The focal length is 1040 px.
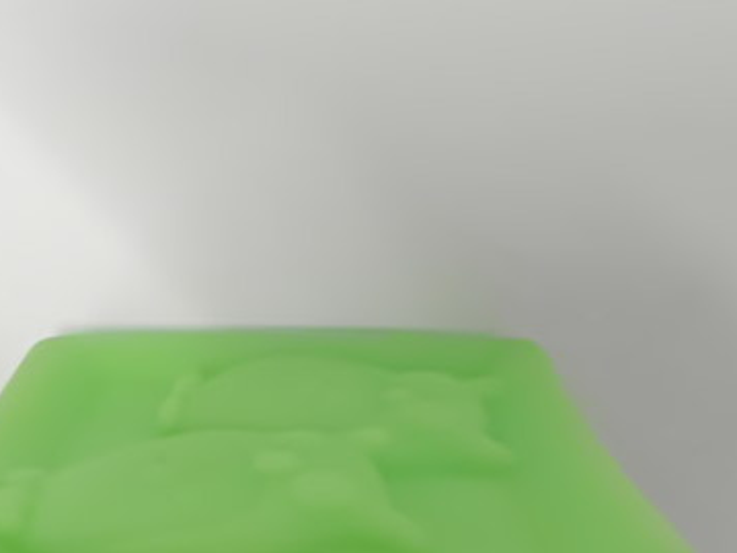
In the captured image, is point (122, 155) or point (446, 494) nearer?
point (446, 494)

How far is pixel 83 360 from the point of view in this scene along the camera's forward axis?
102 millimetres

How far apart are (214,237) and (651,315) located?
0.158 feet

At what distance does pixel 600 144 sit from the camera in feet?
0.36

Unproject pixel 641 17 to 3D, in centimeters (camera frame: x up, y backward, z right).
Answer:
(2.6, -10.9, 2.7)

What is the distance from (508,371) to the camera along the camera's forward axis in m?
0.11

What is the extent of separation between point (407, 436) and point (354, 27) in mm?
44

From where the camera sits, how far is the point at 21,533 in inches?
2.70

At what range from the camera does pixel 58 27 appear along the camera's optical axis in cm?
10.5

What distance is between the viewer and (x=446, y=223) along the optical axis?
0.11 meters

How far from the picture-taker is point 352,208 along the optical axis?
0.11m

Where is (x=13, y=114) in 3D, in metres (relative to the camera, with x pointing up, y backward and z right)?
(0.017, -0.107, -0.037)

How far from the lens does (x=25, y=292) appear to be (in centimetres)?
11.1

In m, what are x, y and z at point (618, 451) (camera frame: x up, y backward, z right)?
(-0.020, -0.119, 0.028)

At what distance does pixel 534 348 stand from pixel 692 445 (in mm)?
22

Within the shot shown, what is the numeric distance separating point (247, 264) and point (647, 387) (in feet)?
0.15

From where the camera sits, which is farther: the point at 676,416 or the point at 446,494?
the point at 676,416

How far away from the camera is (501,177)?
0.365ft
